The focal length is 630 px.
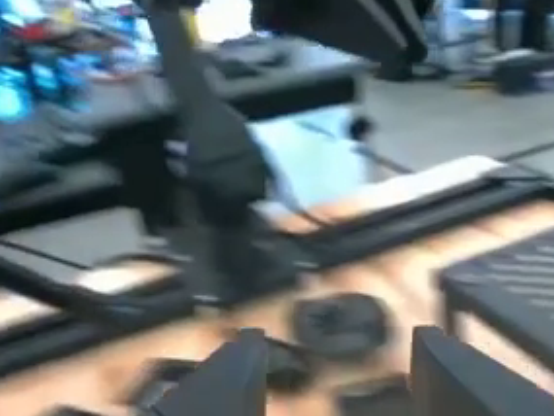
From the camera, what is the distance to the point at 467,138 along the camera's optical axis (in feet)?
12.125

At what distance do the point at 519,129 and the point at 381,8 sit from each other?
3.644m

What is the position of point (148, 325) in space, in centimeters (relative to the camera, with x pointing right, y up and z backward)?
(-12.5, -11.5, -61.0)

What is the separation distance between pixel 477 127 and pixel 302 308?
356.7 cm

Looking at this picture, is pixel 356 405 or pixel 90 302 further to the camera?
pixel 90 302

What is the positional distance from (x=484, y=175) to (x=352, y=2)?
1.806ft

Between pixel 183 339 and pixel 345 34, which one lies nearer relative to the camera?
pixel 345 34

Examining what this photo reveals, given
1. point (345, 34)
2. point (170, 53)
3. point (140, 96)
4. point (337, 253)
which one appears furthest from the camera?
point (140, 96)

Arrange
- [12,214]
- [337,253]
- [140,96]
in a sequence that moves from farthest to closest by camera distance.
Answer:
1. [140,96]
2. [12,214]
3. [337,253]

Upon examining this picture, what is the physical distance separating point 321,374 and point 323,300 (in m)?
0.076

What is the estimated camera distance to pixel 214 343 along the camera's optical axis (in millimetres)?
571

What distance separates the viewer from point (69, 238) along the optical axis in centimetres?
88.8

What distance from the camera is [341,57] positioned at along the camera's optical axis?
1.034 meters

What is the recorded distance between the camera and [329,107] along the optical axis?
3.274 feet

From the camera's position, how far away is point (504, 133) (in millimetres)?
3652

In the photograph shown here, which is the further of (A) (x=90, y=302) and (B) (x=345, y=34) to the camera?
(A) (x=90, y=302)

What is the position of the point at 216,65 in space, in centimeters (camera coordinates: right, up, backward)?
(-10.4, 24.6, -111.2)

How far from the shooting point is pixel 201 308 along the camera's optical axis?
60.8 cm

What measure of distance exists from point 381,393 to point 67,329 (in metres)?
0.325

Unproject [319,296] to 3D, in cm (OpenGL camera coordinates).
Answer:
(4.2, -8.8, -61.8)

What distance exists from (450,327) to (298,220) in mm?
448

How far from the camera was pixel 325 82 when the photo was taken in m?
0.976

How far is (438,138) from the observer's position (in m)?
3.795
